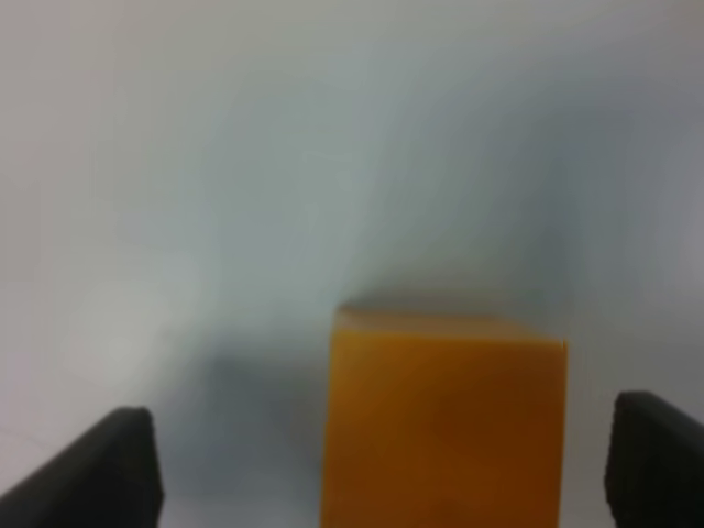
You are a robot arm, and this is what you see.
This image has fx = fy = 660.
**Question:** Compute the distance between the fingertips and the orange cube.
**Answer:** 19 millimeters

